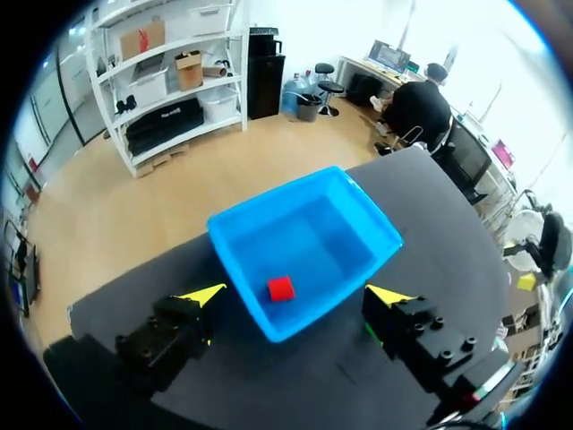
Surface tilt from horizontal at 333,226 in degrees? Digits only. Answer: 2
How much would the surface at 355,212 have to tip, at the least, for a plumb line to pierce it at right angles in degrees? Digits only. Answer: 87
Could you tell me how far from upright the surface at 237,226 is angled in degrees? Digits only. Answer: 4
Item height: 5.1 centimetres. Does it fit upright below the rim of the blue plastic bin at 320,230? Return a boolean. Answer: true
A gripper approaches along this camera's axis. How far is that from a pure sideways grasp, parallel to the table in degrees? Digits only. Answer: 57
